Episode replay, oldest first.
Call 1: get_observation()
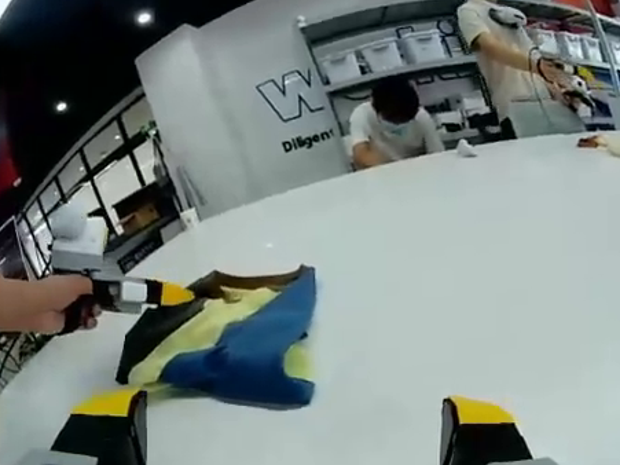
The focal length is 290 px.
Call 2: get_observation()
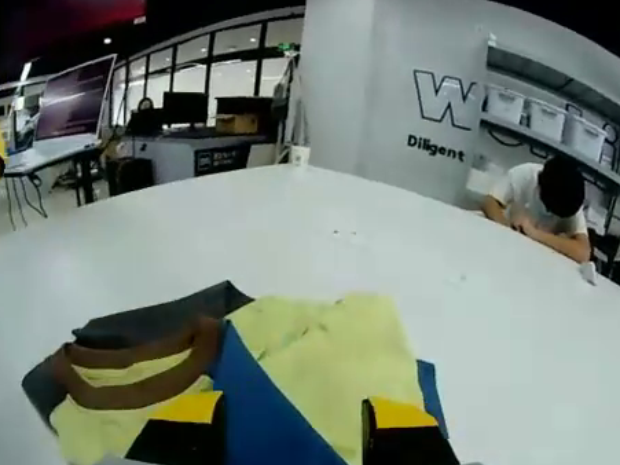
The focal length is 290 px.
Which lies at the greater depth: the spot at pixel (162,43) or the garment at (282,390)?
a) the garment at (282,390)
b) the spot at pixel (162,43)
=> b)
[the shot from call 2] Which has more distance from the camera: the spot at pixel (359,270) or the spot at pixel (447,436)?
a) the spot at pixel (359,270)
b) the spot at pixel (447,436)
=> a)
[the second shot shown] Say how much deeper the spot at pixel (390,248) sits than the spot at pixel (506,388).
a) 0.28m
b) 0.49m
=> a)
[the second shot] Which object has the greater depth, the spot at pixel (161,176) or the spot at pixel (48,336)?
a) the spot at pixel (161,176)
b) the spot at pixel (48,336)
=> a)
